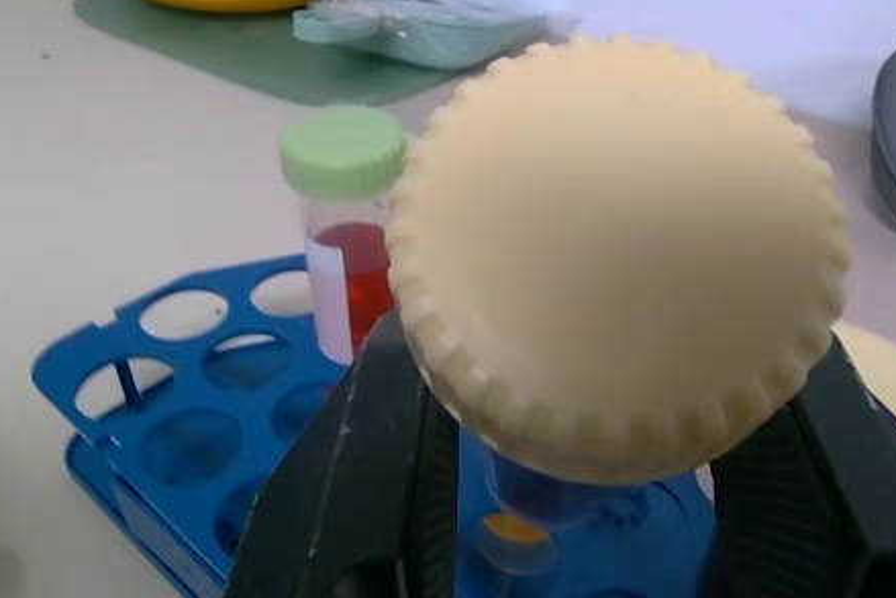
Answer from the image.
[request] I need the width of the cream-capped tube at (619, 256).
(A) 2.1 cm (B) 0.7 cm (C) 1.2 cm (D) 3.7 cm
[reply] (D)
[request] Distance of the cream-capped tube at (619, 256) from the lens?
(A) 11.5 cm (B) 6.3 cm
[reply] (B)
